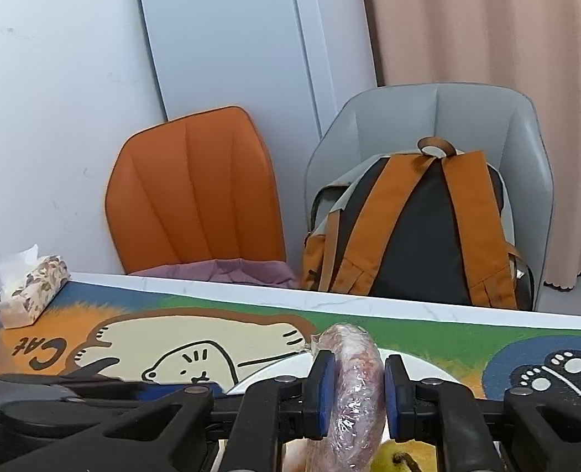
farther item, the spot at <568, 318> vs the spot at <259, 451> ... the spot at <568, 318>
depth order the tissue box vs the spot at <469, 376> - farther ... the tissue box
can see the yellow pear-like fruit ... yes
the spot at <495, 207> to the spot at <418, 410> depth separation ... 46.9 cm
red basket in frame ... no
